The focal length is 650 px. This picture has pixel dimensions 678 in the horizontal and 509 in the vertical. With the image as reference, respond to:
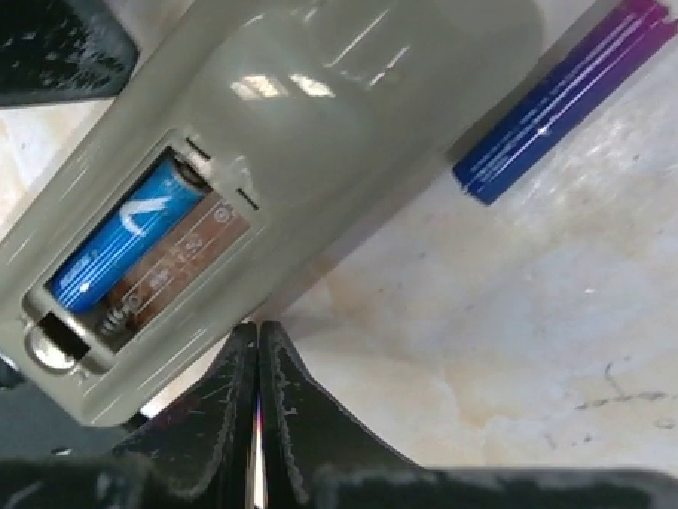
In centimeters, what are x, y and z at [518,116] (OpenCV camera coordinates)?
(3.2, -2.5, 11.8)

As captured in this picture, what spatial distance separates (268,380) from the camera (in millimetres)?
107

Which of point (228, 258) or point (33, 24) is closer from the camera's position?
point (33, 24)

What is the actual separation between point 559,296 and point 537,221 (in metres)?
0.018

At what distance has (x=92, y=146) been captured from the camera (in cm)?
12.0

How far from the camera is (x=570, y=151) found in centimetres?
12.6

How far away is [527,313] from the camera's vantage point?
0.140 metres

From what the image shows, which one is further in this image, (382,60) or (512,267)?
(512,267)

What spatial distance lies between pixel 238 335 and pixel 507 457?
72 millimetres

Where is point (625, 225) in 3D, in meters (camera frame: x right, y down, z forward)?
(0.055, -0.006, 0.130)

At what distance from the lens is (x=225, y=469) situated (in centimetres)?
7.1

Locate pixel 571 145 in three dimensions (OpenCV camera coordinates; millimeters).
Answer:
(43, -21, 125)

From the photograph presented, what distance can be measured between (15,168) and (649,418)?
6.04 inches

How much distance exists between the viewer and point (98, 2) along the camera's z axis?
101mm

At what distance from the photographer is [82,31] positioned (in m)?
0.101

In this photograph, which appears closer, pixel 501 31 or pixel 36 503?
pixel 36 503

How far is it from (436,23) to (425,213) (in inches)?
1.71

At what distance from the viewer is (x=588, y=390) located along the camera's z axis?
0.479 ft

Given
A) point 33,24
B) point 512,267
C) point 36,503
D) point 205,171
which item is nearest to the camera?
point 36,503

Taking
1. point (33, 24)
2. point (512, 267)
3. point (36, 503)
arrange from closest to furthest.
1. point (36, 503)
2. point (33, 24)
3. point (512, 267)

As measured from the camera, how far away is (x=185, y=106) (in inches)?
4.40
